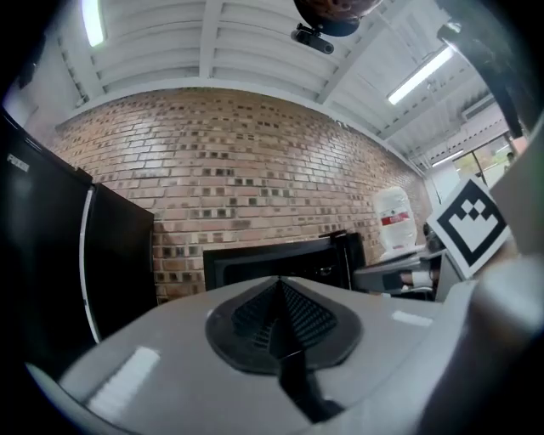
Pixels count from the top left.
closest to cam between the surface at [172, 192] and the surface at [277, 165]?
The surface at [172, 192].
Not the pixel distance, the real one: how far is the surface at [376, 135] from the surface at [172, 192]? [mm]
3183 mm.
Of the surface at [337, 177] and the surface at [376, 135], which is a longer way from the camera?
The surface at [376, 135].
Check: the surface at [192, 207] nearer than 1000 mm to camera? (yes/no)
Yes.
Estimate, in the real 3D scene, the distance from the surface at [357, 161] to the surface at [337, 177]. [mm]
471 mm.
